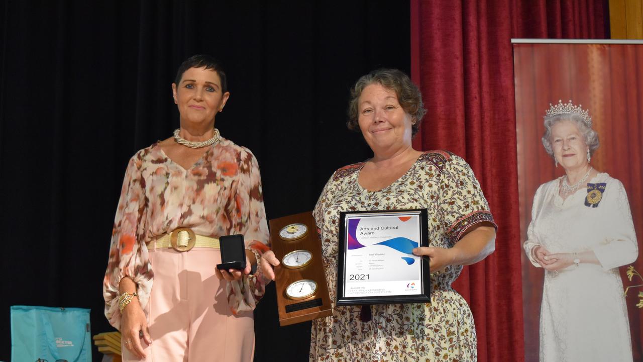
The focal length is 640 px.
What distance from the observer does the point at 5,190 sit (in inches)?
142

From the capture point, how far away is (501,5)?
3.42 meters

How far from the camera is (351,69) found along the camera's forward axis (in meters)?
3.59

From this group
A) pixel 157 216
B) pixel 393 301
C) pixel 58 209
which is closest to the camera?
pixel 393 301

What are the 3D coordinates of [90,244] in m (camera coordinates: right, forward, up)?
(-1.31, 3.61, -0.36)

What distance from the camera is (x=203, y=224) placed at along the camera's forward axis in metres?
2.28

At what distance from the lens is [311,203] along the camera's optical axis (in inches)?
138

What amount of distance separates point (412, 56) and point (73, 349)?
7.52ft

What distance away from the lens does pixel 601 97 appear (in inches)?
121

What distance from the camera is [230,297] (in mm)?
2244

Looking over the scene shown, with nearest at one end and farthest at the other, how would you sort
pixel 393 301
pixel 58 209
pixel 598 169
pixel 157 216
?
pixel 393 301
pixel 157 216
pixel 598 169
pixel 58 209

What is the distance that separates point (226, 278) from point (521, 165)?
5.46ft

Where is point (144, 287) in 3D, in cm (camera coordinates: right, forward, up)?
(-61, 220, -37)

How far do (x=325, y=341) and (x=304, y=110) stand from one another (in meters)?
1.72

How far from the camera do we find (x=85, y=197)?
363cm

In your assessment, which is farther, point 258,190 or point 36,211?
point 36,211

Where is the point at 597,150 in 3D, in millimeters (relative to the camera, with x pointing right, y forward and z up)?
(1295, 3000, 145)

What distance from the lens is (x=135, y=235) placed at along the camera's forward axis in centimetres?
227

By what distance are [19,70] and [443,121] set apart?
95.0 inches

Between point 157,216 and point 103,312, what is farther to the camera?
point 103,312

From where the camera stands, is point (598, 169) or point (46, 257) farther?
point (46, 257)

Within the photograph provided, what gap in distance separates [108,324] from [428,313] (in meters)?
2.20

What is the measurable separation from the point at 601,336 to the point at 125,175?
6.99 ft
